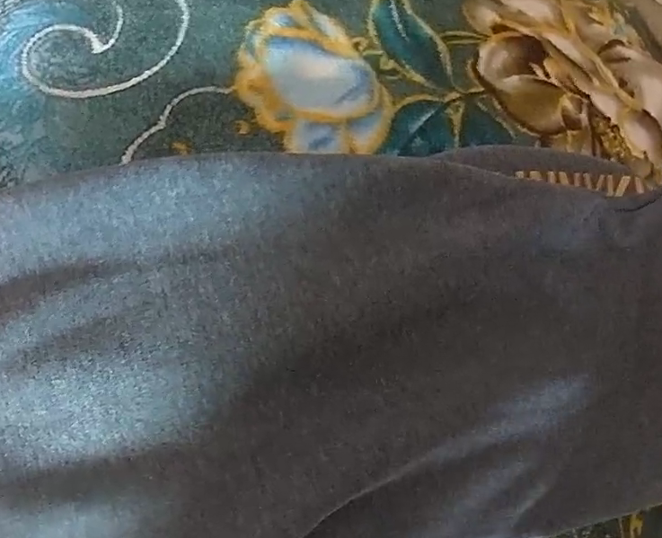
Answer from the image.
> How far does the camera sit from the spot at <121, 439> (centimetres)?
17.4 cm
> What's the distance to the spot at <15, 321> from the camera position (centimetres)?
16.6 cm
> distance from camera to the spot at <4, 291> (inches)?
6.6 in
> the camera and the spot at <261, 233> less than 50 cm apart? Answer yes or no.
yes
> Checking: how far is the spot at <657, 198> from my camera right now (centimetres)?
27.2 cm
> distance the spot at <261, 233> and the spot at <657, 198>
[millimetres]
224 mm
